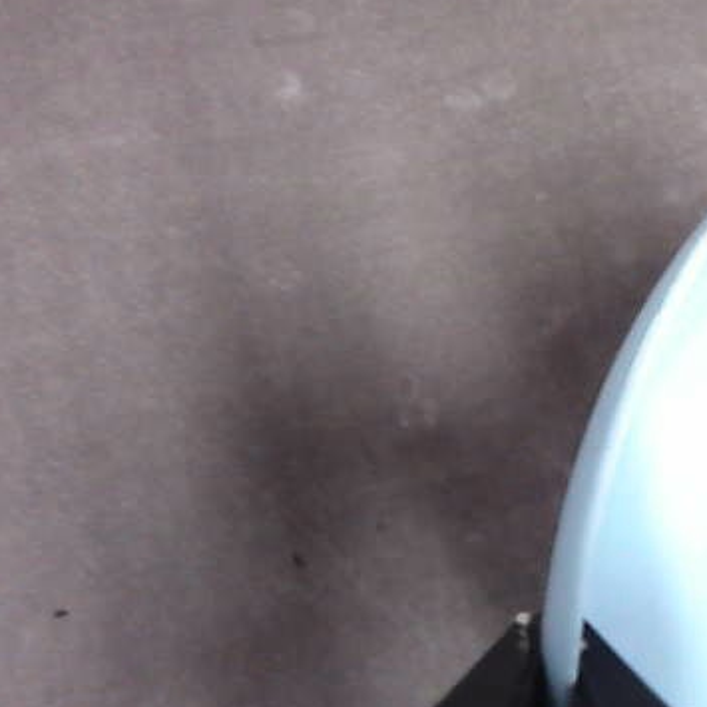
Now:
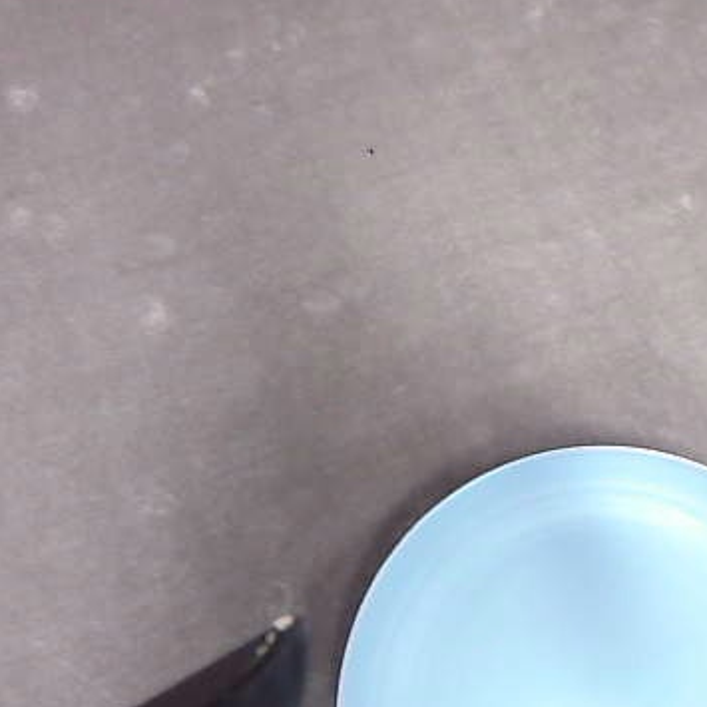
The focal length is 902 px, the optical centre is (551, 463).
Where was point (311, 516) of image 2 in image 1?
[443, 312]
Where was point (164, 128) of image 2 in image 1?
out of view
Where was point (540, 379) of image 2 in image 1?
[689, 205]
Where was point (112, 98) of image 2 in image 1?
out of view
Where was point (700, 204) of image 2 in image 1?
out of view
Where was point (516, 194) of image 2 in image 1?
[674, 15]
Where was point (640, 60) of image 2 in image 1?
out of view
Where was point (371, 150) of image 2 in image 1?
out of view
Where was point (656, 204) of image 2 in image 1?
out of view
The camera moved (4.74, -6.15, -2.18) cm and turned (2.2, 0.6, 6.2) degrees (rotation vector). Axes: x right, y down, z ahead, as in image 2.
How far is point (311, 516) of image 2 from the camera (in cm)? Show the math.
Same point in image 1: (443, 312)
Lens distortion: small
Without the rotation = (443, 312) rotated by (-2.2, -0.6, -6.2) degrees = (420, 360)
Shift in y = 360 - 516 = -156 px
Pixels from centre = 360 - 463 = -103 px
Depth = (focal length * move down - pixels from centre * move ahead) / shift = (902 * (-6.15) - (-103) * (-2.18)) / (-156) = (-5547.3 - 224.54) / (-156) = -5771.84 / (-156) = 37.0 cm
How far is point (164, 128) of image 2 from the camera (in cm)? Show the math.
Same point in image 1: out of view, so can't triangulate
Estimated depth ~ 44.2 cm
